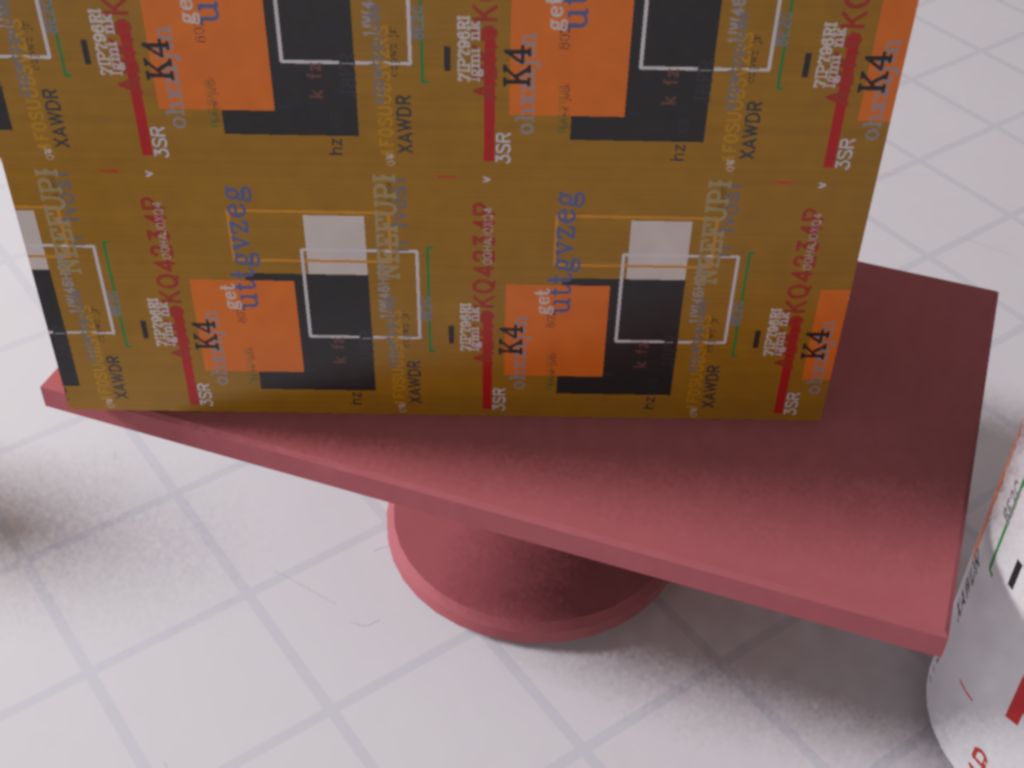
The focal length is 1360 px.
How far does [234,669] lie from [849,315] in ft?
0.57

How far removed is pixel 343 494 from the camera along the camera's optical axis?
0.38m

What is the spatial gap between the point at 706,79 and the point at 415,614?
16.6 centimetres

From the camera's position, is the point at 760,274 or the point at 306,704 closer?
the point at 760,274

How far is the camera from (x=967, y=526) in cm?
37.8

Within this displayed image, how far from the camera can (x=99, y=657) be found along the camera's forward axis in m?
0.34

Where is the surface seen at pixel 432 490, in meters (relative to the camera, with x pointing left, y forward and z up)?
(0.017, 0.289, -0.023)

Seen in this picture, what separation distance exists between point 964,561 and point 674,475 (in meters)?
0.12

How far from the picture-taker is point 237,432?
0.30 m

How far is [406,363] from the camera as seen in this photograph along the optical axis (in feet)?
0.97

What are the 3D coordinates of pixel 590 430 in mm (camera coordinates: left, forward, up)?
(-17, 303, -10)

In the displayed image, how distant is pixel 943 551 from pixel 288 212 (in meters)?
0.15

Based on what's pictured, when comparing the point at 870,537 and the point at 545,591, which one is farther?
the point at 545,591

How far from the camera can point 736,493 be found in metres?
0.29

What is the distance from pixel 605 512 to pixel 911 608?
2.51 inches

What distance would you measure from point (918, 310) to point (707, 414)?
0.07 m

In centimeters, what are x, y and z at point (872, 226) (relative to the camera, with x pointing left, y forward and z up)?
(-12.8, 48.3, 5.6)

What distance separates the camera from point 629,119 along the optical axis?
0.832ft

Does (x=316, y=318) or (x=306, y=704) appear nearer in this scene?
(x=316, y=318)

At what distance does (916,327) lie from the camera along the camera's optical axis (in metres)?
0.33

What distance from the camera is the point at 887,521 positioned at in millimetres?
284
